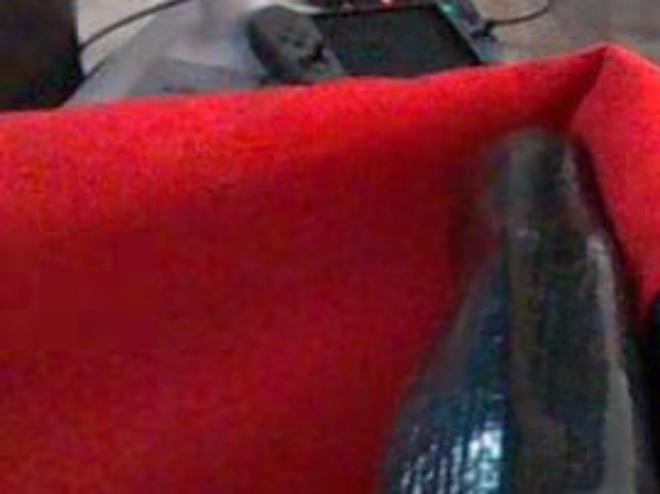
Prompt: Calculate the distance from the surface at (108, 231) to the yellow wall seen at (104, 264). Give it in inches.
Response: no yellow wall in view

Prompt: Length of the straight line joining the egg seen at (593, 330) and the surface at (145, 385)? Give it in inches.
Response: egg not visible

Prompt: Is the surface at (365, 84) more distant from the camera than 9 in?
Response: no

